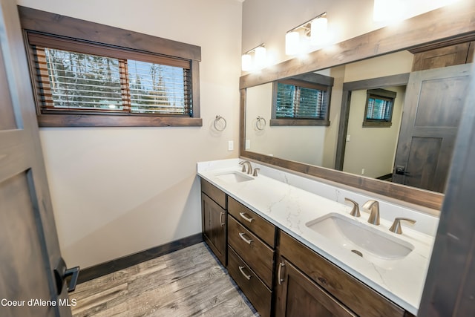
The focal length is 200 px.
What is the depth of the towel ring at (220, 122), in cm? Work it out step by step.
Opposite edges: (219, 115), (219, 131)
Real size: about 18.9 cm
Size in the image = 131 - 115 = 16 px
Distance = focal length * real size / size in the image = 200 * 18.9 / 16 = 236.2 cm
